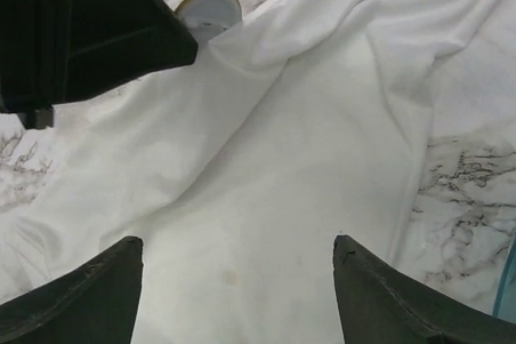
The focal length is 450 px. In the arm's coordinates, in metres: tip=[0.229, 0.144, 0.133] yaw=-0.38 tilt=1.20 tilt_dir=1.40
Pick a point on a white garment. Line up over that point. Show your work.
White garment: at (240, 208)
Where the gripper would land: (344, 275)
Offset right in the image ≈ -0.065 m
Offset up in the image ≈ 0.046 m
Image right, in the arm's axes = (cos(yaw), sin(yaw)) = (cos(-0.38), sin(-0.38)) = (0.929, -0.371)
Image up, in the arm's axes = (-sin(yaw), cos(yaw)) = (0.371, 0.929)
Move = offset right × image right + offset up × image up = -0.065 × (0.929, -0.371) + 0.046 × (0.371, 0.929) = (-0.043, 0.067) m
Target = tip + move = (0.229, 0.144) + (-0.043, 0.067) = (0.186, 0.211) m
Distance to move = √((-0.043)² + 0.067²) = 0.080 m
Already lined up (within 0.02 m)? 0.080 ≥ 0.02, so no
